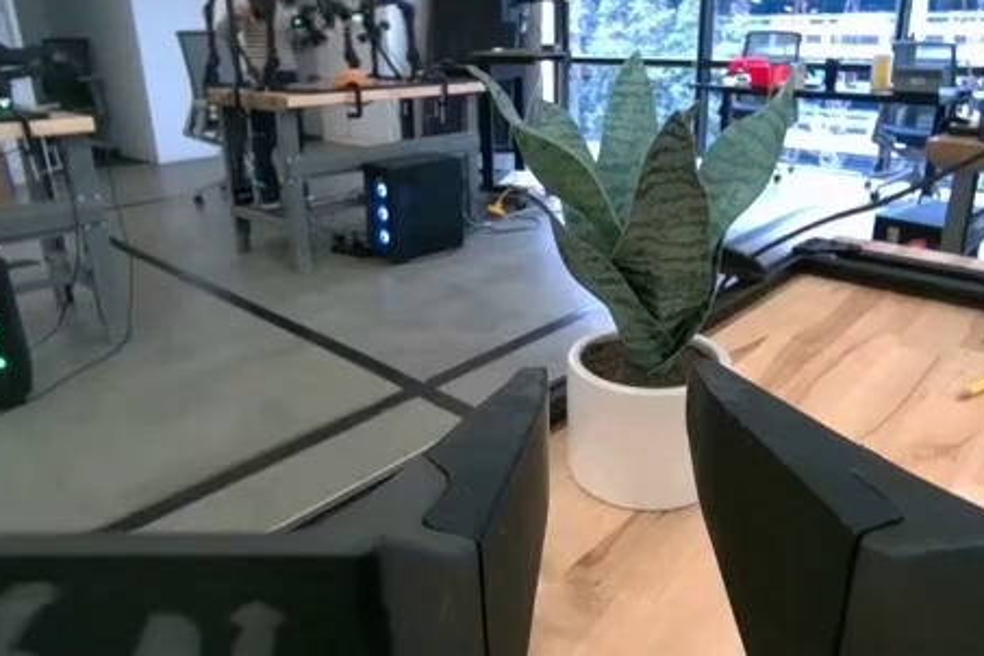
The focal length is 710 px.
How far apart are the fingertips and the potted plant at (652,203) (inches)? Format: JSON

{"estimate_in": 8.8}

